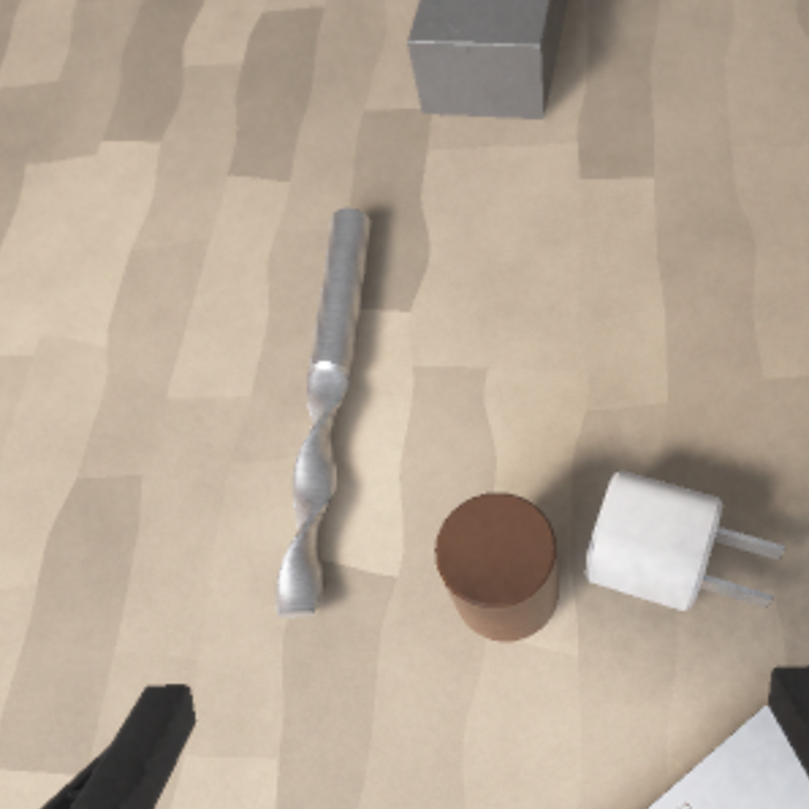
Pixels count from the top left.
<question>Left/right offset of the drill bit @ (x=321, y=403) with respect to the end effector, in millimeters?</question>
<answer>43 mm to the left.</answer>
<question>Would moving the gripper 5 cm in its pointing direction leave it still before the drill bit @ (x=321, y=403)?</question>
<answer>Yes.</answer>
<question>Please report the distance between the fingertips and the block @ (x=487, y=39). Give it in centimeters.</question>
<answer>20.7 cm.</answer>
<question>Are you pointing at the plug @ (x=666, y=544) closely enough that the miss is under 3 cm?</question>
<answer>No.</answer>
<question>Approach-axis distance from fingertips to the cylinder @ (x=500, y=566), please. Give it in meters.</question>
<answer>0.044 m.</answer>
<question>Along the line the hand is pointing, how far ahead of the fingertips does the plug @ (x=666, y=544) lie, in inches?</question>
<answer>2.1 in.</answer>
